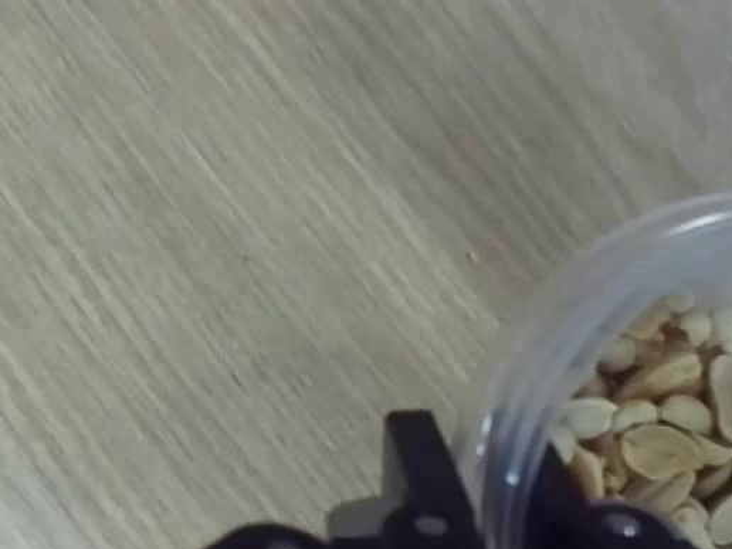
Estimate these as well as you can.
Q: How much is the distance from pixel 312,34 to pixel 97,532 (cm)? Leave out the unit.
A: 13.1
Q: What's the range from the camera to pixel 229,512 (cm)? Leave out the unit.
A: 25.3
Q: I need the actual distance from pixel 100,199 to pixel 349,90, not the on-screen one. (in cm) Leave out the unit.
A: 6.4
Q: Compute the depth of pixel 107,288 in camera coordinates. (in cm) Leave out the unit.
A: 24.5
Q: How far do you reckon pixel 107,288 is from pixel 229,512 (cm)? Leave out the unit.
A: 6.3
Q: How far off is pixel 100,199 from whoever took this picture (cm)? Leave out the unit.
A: 24.3
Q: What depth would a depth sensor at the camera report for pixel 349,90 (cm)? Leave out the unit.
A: 25.1
